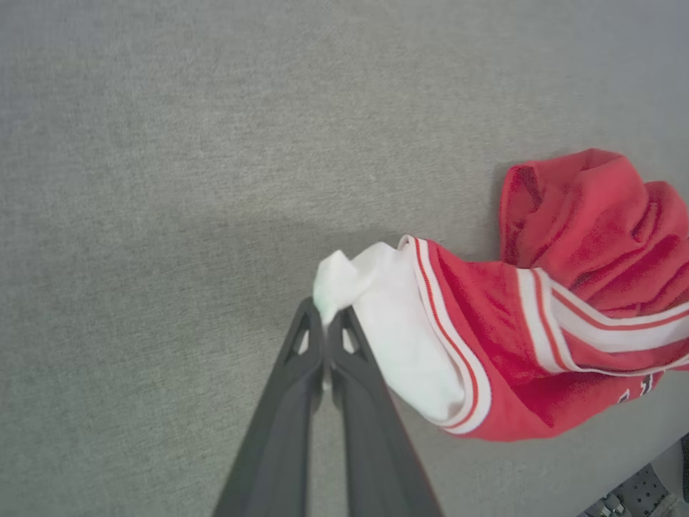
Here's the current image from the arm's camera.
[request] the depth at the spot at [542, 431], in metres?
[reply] 0.185 m
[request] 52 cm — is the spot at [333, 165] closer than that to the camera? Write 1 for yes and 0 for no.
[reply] 1
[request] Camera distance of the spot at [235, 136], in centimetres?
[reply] 19.7 cm
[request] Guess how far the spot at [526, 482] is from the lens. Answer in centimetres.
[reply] 26.3 cm
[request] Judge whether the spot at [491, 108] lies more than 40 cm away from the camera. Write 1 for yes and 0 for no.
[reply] 0
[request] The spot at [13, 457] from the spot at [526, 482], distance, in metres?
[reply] 0.312 m
